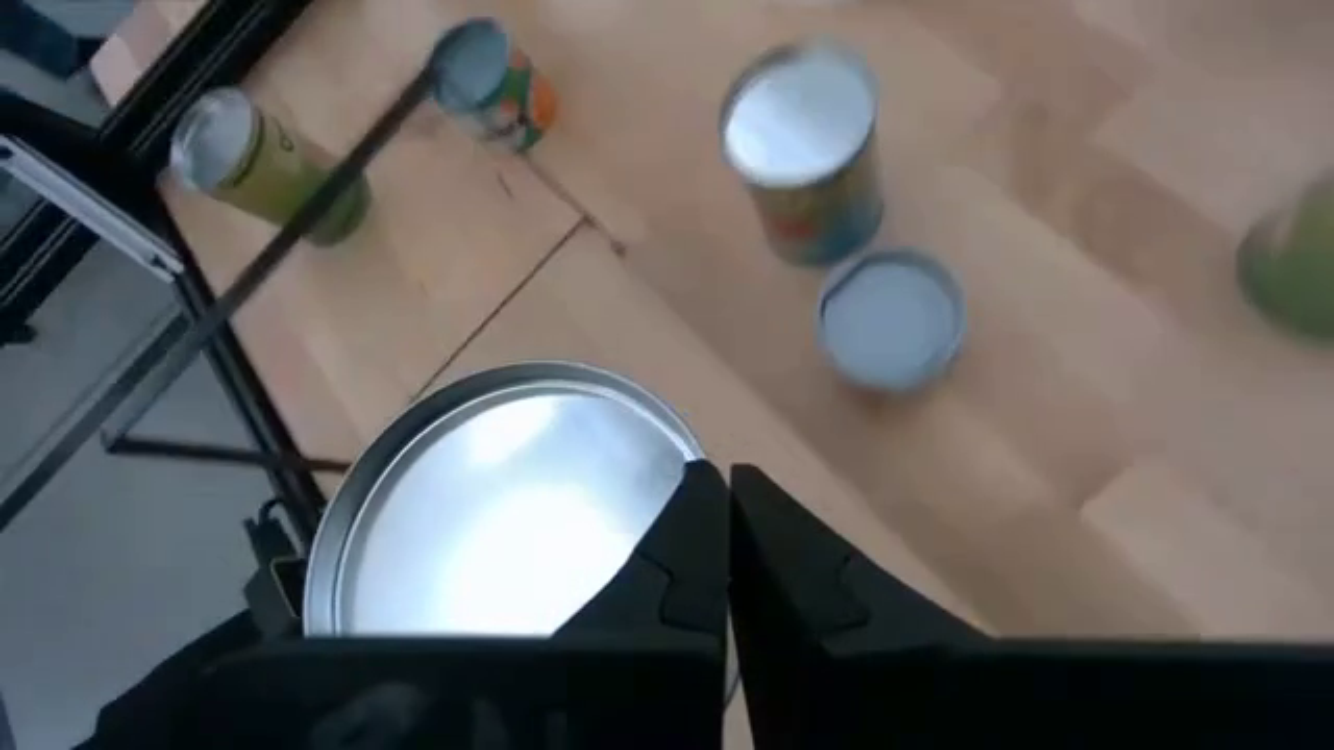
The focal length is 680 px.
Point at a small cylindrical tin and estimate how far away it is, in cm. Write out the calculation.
Location: (492, 90)
Opposite edges: (459, 118), (523, 55)
Span in the image = √((523 - 459)² + (118 - 55)²) = 90 px
True span ≈ 5.5 cm
Distance from the camera = focal length · true span / span in the image = 680 · 5.5 / 90 = 41.6 cm
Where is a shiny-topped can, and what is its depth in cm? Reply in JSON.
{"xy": [799, 107], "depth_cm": 28.8}
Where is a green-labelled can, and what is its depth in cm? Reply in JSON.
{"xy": [1285, 259], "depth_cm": 26.7}
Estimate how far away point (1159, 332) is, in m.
0.306
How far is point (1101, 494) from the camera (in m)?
0.300
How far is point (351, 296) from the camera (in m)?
0.485
